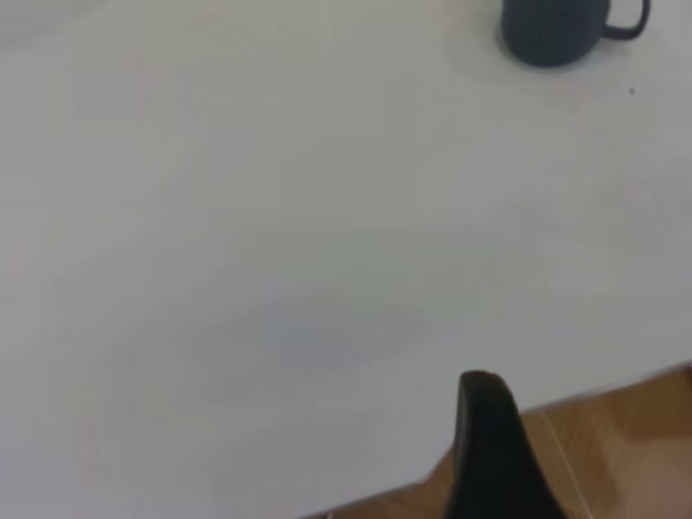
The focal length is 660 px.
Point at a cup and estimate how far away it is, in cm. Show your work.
Position in the image: (556, 28)
Edge pixels: (502, 34), (640, 34)
Size in the image = 640 − 502 = 138 px
True size ≈ 12.5 cm
Depth = focal length × true size ÷ size in the image = 660 × 12.5 ÷ 138 = 59.8 cm
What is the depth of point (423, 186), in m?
0.56
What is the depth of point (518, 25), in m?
0.58
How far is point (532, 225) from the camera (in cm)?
53.6
